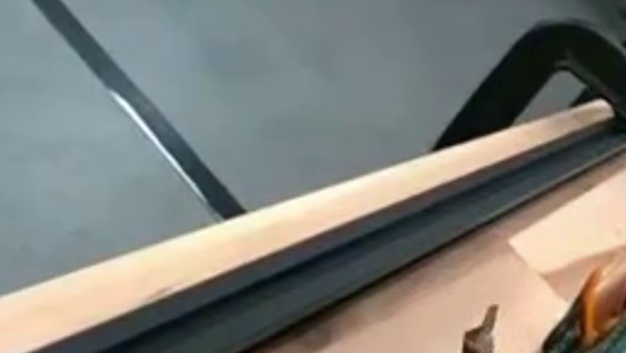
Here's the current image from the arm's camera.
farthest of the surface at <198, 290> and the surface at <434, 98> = the surface at <434, 98>
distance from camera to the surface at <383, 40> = 261 centimeters
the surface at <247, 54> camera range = 211 centimeters
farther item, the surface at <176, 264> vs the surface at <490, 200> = the surface at <490, 200>
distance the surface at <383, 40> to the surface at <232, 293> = 245 centimeters
